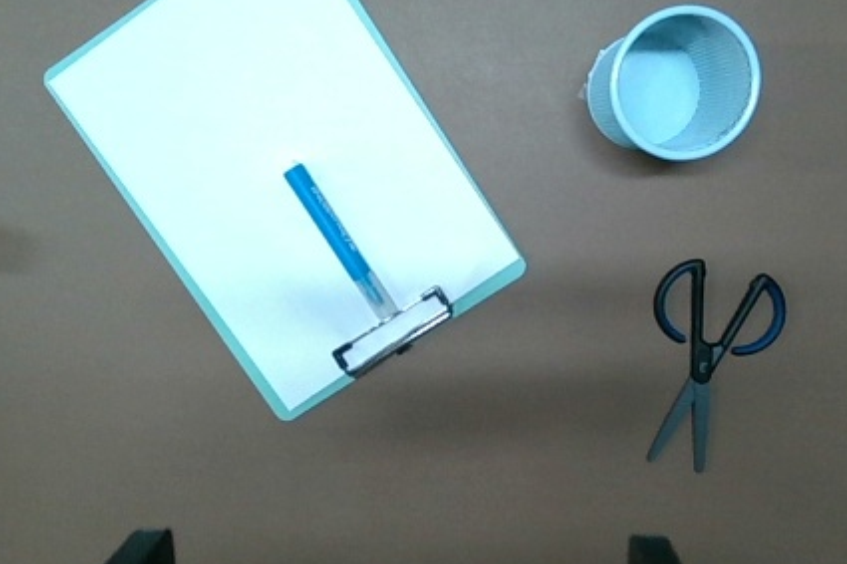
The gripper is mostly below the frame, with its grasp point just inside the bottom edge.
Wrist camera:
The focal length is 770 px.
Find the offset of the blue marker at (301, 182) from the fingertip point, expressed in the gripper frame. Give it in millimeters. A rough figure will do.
You'd move 97 millimetres left, 80 millimetres up and 399 millimetres forward.
